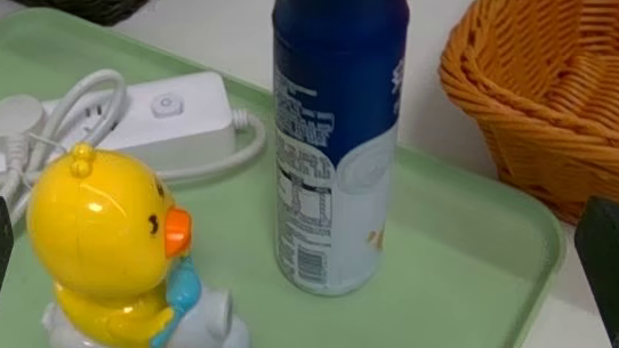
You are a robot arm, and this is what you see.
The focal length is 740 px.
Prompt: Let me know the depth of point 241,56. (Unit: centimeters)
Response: 48.3

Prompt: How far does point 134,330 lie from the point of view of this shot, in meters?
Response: 0.286

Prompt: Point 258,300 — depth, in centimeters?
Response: 35.5

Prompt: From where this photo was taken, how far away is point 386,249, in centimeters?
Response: 37.7

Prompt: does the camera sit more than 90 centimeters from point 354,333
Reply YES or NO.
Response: NO

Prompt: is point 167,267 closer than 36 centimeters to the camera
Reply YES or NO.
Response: YES

